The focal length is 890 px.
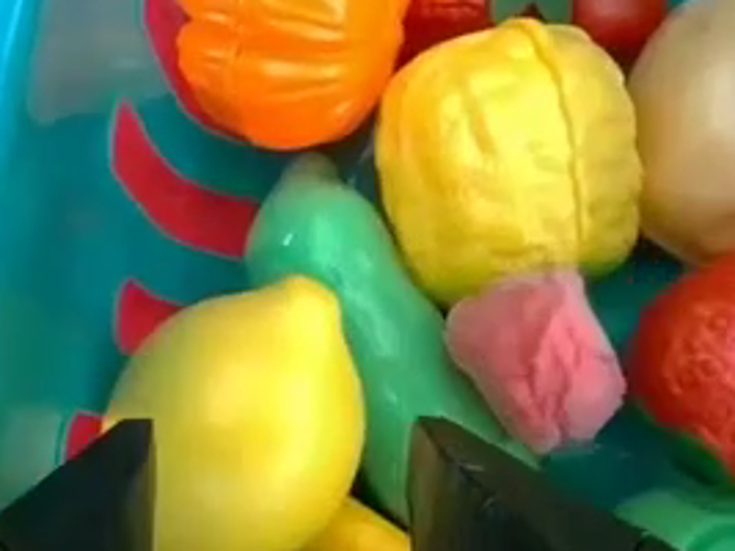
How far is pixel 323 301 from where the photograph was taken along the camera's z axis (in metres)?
0.141

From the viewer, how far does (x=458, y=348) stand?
0.503 ft

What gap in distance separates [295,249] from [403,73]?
40 mm

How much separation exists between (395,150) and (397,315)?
3.0cm

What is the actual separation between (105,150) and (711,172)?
0.107 meters

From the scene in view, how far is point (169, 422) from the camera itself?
133 mm

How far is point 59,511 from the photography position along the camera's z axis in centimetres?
7.2

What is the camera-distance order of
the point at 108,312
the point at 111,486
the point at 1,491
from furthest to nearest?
the point at 108,312 > the point at 1,491 > the point at 111,486

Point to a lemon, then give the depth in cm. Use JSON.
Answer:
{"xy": [238, 422], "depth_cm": 13.2}

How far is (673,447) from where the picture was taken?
0.164 m

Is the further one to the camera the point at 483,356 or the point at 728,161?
the point at 728,161

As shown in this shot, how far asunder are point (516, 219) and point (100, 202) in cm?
7.0

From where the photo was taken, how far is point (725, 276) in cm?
16.3

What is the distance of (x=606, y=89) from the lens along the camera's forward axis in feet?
0.548

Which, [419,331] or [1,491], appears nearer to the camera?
[1,491]

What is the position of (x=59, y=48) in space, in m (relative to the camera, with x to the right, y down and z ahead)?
(-0.039, -0.029, 0.108)

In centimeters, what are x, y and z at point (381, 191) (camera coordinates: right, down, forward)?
(0.2, -1.5, 17.0)

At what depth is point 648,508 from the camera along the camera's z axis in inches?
6.30
